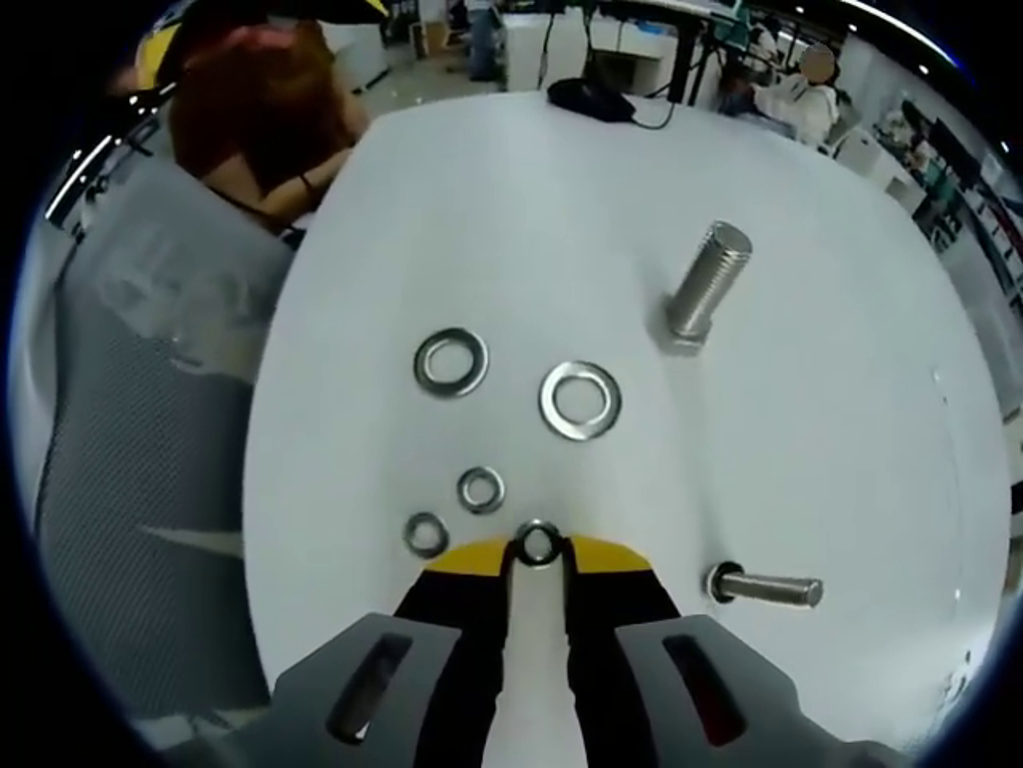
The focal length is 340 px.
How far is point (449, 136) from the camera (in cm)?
25.9
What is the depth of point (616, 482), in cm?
13.2
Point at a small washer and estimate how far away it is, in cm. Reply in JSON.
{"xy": [445, 336], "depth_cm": 16.1}
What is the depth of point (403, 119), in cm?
29.6
